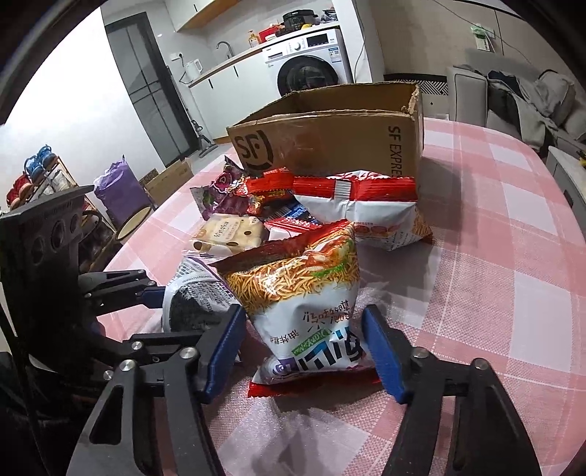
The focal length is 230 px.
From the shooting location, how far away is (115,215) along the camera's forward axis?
3.521 feet

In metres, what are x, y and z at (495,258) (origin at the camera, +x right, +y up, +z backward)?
(0.183, -0.006, -0.154)

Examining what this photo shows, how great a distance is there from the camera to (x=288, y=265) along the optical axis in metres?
0.117

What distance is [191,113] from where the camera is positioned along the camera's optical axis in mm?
2541

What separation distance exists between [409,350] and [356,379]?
72mm

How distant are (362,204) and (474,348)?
136 millimetres

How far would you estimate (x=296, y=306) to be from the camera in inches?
4.11

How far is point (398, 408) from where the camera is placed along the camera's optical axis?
0.359ft

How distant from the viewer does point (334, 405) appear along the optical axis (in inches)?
4.82

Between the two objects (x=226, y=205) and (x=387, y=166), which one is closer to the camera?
(x=387, y=166)

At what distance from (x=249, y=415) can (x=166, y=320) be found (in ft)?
0.303

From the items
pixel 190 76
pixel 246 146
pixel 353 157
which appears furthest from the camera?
pixel 190 76

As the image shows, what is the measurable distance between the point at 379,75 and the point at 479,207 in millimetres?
1989

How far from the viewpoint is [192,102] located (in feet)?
8.063

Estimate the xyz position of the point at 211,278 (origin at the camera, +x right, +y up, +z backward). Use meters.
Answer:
(-0.066, -0.019, -0.154)

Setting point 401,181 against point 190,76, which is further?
point 190,76

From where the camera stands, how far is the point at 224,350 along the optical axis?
82mm
